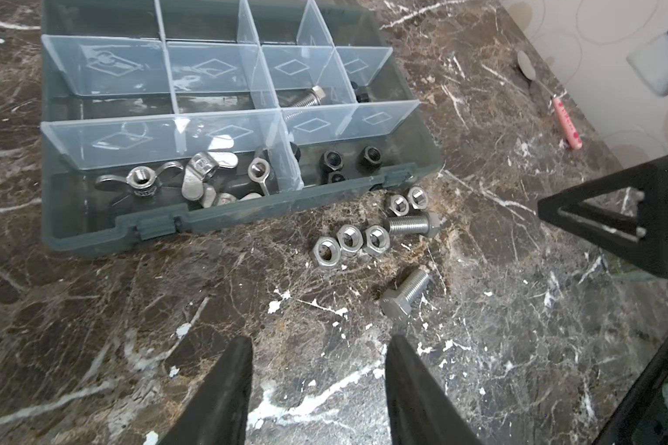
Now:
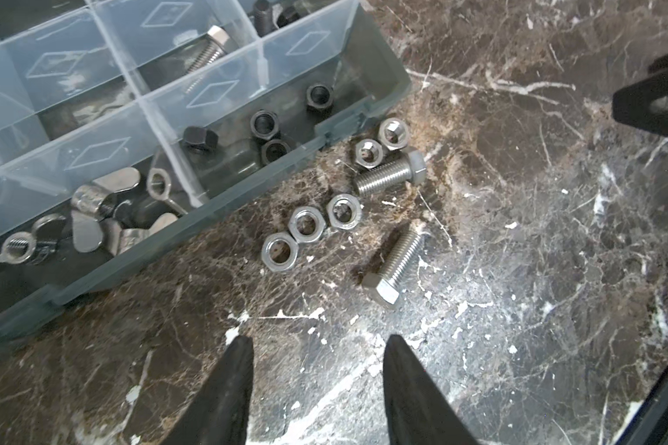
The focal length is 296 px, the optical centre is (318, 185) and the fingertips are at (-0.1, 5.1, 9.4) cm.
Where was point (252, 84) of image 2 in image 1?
[333, 130]
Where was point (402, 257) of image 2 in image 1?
[414, 284]
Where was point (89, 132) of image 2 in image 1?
[236, 116]
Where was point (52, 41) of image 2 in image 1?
[221, 54]
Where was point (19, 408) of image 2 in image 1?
[84, 309]
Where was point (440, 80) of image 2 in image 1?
[449, 176]
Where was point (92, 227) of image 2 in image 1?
[198, 183]
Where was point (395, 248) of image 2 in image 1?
[408, 278]
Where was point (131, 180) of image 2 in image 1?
[232, 162]
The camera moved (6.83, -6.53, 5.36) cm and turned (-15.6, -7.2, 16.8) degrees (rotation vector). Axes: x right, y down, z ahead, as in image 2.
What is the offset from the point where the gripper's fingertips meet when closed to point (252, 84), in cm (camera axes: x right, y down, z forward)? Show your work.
In image 1: (333, 130)
Lens distortion: small
Without the rotation = (333, 130) rotated by (15.6, 7.2, -16.8) degrees = (343, 32)
Shift in x = 343 − 252 = 91 px
Pixels from centre = 343 − 318 = 25 px
Depth = (focal length × move right − pixels from centre × move ahead) ÷ shift = (296 × 6.83 − 25 × 5.36) ÷ 91 = (2021.68 − 134) ÷ 91 = 1887.68 ÷ 91 = 20.7 cm
Right of the camera ≈ -4.6 cm
Down from the camera ≈ -6.7 cm
From the fingertips = (right, down, depth) − fingertips = (-4.6, -6.7, 20.7) − (-0.1, 5.1, 9.4) = (-4.5, -11.8, 11.3) cm
Between the fingers? no
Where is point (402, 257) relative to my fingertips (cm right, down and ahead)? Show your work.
In image 1: (414, 284)
Lens distortion: small
Without the rotation = (414, 284) rotated by (15.6, 7.2, -16.8) degrees = (466, 167)
Shift in y = 167 − 257 = -90 px
Pixels from centre = 167 − 185 = -18 px
Depth = (focal length × move down − pixels from centre × move ahead) ÷ shift = (296 × (-6.53) − (-18) × 5.36) ÷ (-90) = (-1932.88 − (-96.48)) ÷ (-90) = -1836.4 ÷ (-90) = 20.4 cm
Right of the camera ≈ 5.7 cm
Down from the camera ≈ 4.6 cm
From the fingertips = (right, down, depth) − fingertips = (5.7, 4.6, 20.4) − (-0.1, 5.1, 9.4) = (5.8, -0.5, 11.0) cm
Between the fingers? no
